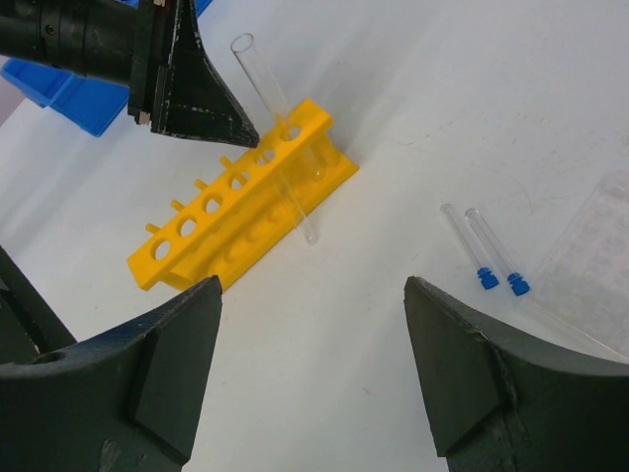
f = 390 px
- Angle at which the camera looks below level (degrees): 59 deg
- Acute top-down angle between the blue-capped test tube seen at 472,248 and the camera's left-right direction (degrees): 73 deg
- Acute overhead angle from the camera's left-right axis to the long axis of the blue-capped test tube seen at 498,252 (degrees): 71 deg
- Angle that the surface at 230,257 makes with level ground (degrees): 13 deg
